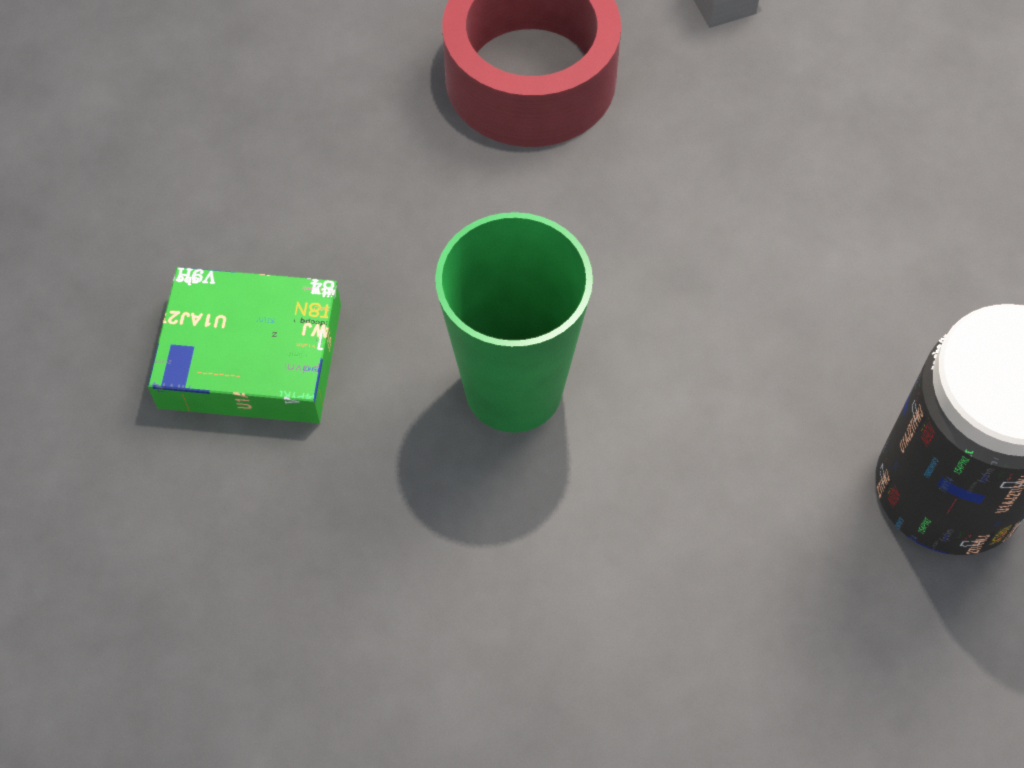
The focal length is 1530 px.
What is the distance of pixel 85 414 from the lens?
81.9cm

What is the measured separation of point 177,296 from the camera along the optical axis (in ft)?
2.70

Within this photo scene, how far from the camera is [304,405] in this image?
79.8 centimetres

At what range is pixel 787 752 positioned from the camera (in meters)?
0.73

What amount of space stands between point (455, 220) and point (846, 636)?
1.042 feet

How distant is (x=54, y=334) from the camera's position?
0.84 meters

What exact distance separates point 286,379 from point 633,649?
0.23 meters

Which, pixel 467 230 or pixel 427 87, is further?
pixel 427 87

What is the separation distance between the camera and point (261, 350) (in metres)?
0.81

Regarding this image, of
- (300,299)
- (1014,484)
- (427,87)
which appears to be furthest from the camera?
(427,87)

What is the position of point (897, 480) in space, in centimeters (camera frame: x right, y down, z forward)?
(19.0, 4.8, 75.6)

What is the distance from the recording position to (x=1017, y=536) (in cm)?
78.5

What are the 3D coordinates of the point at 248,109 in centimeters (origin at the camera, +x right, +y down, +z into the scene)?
(-15.7, -16.4, 91.4)

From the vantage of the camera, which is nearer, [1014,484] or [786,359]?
[1014,484]

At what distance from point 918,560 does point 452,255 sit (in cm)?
28.3

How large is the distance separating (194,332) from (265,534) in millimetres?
115

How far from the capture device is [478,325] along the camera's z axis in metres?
0.80
